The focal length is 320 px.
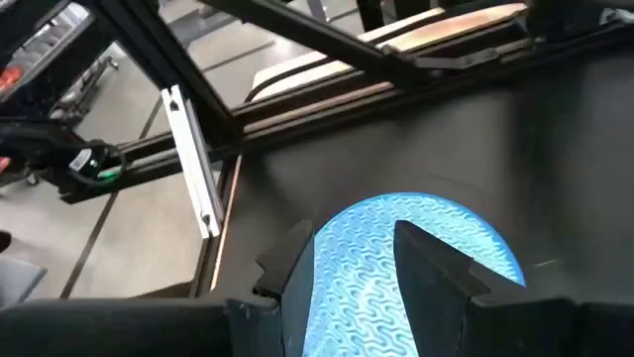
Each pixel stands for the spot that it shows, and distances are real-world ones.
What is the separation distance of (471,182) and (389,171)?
74mm

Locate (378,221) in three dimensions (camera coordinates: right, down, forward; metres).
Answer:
(0.045, 0.030, 0.236)

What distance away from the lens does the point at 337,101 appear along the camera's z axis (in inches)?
15.45

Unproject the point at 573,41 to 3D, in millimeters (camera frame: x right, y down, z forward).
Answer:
(254, -138, 315)

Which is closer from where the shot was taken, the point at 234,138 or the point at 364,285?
the point at 364,285

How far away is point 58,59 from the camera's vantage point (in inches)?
13.83

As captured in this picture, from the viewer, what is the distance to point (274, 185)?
35.8cm

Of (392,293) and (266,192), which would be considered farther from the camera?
(266,192)

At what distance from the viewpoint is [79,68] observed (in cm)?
36.4

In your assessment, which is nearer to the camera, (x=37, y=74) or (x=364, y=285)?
(x=364, y=285)

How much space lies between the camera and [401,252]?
0.093 m

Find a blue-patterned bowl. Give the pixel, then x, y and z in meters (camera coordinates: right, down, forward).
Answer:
(368, 258), at (0.035, 0.054, 0.223)

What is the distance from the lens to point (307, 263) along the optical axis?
0.087 meters

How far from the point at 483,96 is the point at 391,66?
0.328 feet

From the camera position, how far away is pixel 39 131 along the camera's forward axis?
347 mm

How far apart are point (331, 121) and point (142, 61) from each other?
0.204 meters

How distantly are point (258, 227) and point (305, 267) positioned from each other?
25.2 cm

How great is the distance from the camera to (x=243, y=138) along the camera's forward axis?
15.47 inches
